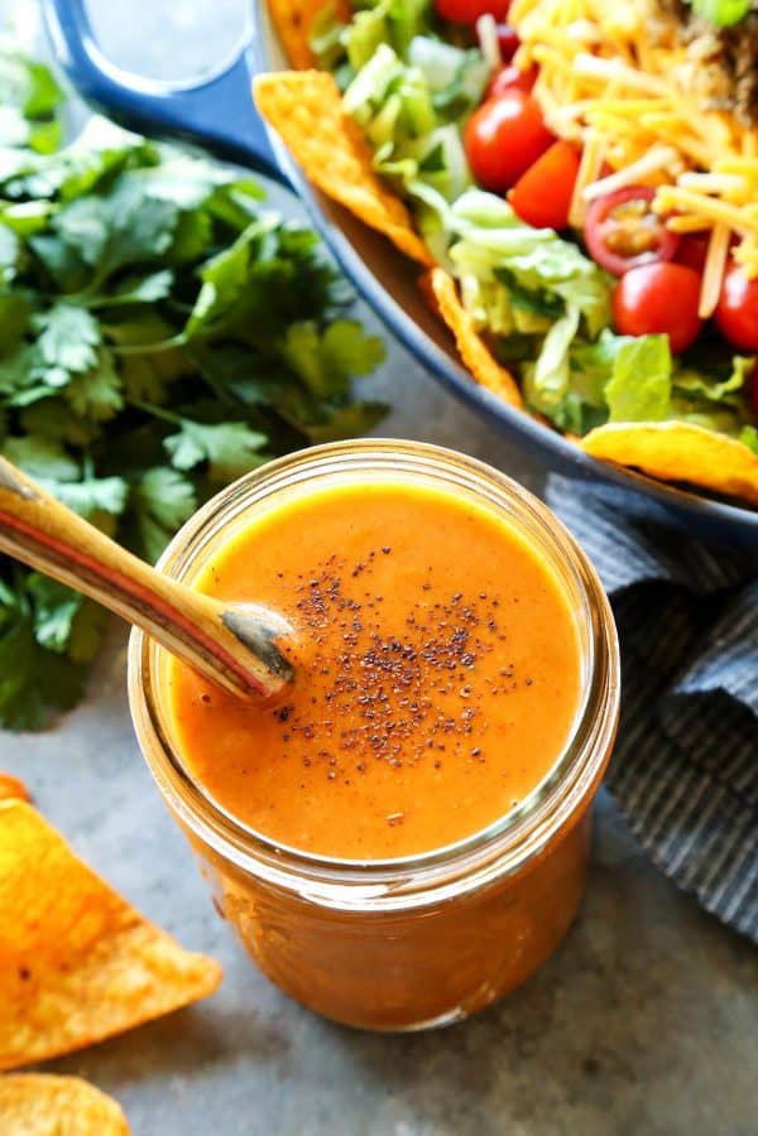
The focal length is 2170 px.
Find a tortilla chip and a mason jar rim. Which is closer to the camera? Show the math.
Tortilla chip: at (334, 152), depth ≈ 48.5 cm
Mason jar rim: at (473, 847), depth ≈ 38.6 cm
Depths: 38.6 < 48.5
Closer to the camera: mason jar rim
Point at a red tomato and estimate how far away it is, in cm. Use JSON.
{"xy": [505, 139], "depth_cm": 50.4}
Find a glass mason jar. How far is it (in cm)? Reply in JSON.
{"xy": [432, 894], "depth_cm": 39.1}
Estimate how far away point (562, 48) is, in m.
0.498
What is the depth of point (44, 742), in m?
0.500
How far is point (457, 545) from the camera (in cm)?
41.9
